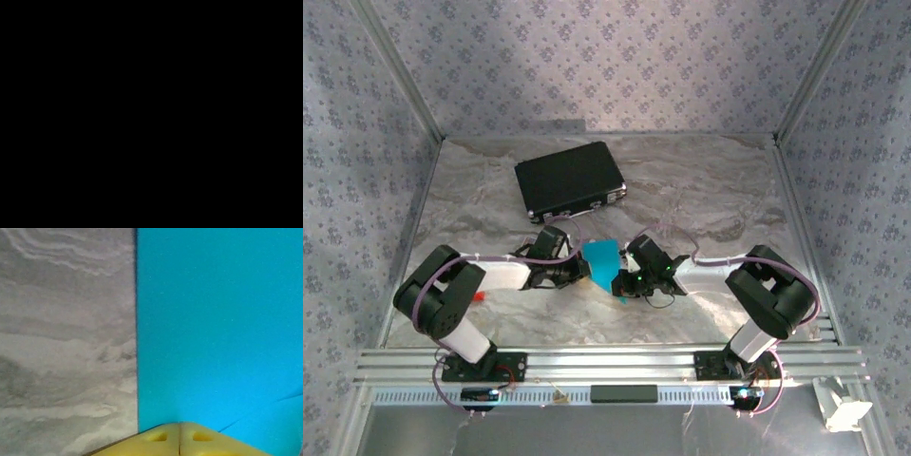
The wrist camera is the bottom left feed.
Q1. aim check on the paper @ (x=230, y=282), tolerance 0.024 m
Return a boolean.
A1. False

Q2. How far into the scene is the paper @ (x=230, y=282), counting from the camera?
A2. 0.095 m

